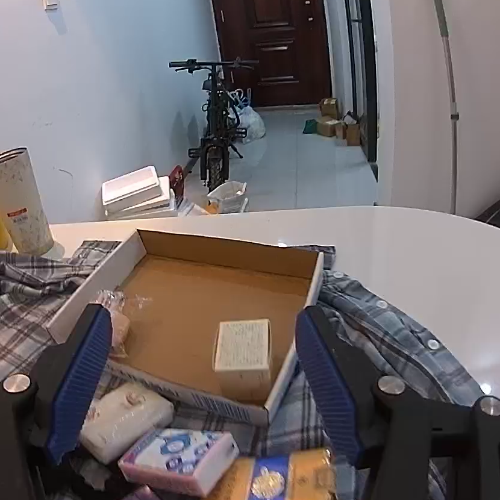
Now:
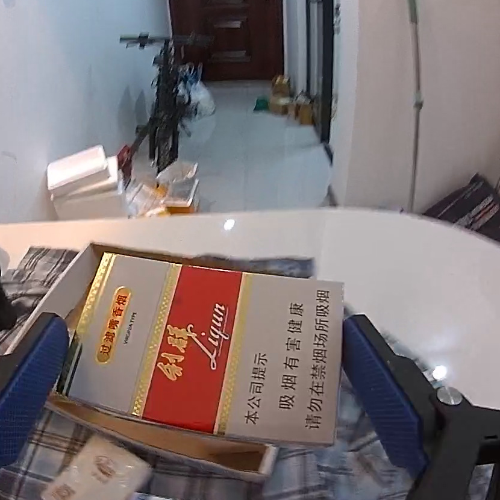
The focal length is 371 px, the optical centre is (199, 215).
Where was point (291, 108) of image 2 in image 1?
[339, 129]
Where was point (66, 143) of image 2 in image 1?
[121, 164]
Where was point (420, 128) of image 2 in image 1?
[458, 140]
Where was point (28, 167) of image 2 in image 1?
[84, 184]
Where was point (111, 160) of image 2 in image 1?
[163, 179]
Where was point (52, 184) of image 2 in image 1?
[107, 200]
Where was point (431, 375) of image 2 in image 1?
[437, 344]
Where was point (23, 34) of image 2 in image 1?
[76, 59]
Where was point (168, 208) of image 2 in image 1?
hidden
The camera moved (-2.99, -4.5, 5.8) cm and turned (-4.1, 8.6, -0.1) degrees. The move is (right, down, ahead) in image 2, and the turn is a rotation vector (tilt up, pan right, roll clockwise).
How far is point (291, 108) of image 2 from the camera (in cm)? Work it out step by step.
Match in image 1: (339, 129)
Lens distortion: too large to triangulate
Depth ≈ 292.3 cm
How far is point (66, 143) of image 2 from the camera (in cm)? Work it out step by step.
Match in image 1: (121, 164)
Lens distortion: too large to triangulate
Depth ≈ 161.4 cm
